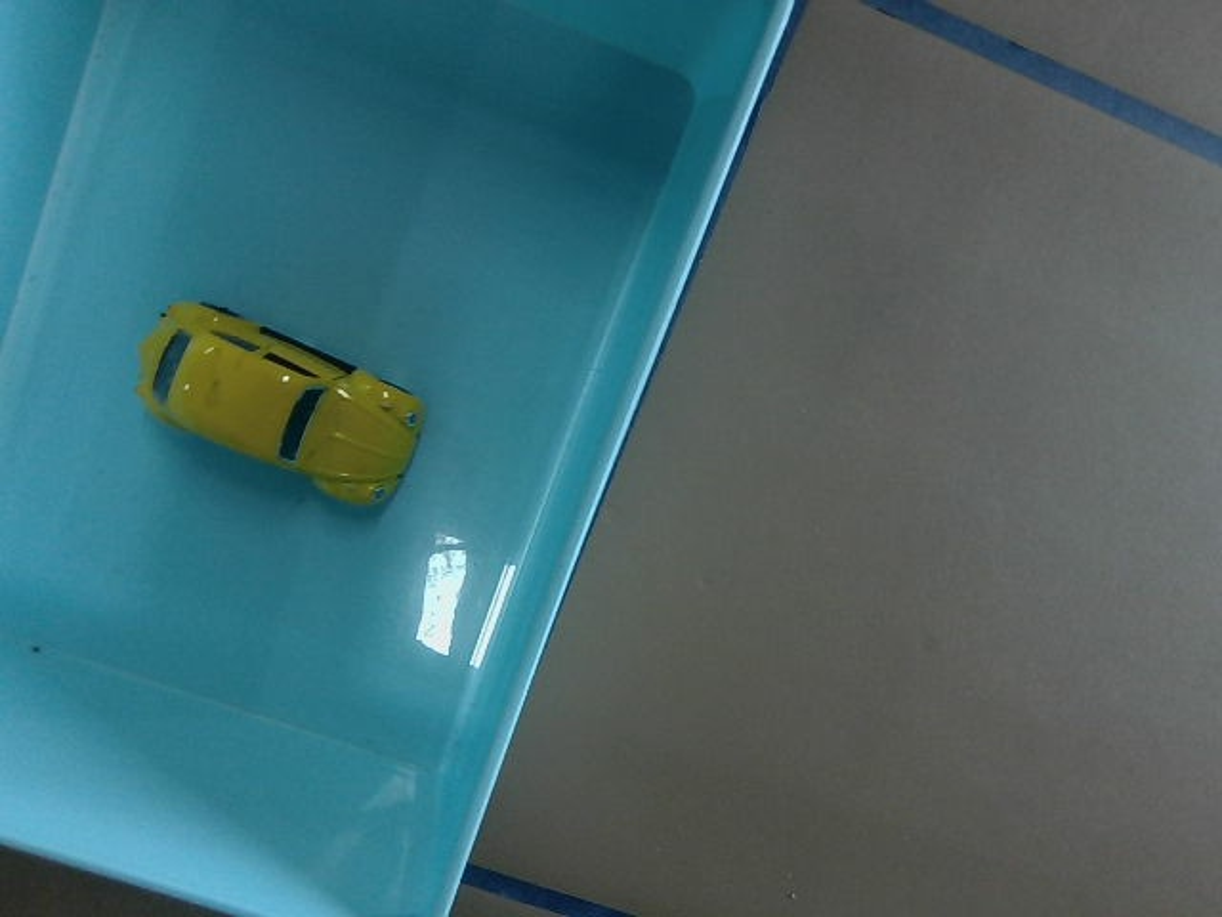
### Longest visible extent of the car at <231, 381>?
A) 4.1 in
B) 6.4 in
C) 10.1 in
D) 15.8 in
A

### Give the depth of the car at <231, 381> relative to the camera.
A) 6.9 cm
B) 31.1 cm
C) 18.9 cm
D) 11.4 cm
B

